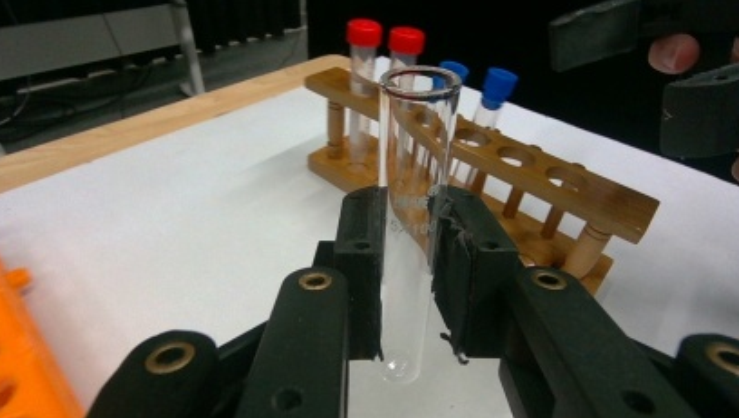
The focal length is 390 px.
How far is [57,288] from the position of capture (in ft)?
0.79

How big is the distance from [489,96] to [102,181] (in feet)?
1.00

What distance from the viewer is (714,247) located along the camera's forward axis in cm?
30.7

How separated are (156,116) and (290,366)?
470mm

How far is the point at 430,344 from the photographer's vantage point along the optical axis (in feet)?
0.74

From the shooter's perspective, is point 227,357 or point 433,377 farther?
point 433,377

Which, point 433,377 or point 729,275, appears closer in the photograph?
point 433,377

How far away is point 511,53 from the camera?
2.994 ft

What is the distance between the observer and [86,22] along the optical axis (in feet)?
4.40

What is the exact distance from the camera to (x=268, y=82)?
1.744 feet

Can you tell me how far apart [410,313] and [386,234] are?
25mm

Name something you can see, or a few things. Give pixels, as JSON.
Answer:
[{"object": "clear glass tube", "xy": [413, 207]}]

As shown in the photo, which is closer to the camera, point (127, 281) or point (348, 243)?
point (348, 243)

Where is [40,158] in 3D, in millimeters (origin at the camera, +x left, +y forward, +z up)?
(311, 371, 48)

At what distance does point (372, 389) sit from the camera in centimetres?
20.5

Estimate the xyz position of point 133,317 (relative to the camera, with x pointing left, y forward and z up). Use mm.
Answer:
(138, 229, -63)

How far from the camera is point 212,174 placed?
336 millimetres
